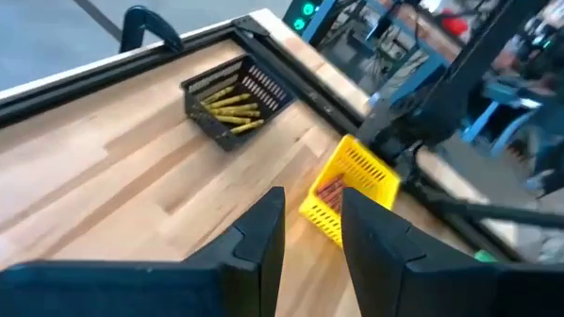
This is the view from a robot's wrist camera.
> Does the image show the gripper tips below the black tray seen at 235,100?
Yes.
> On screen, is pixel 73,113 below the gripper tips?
No.
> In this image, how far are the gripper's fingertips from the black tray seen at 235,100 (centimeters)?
About 39.6 cm.
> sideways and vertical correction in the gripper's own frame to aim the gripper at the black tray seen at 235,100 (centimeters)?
Left: 9.4 cm and down: 3.6 cm.
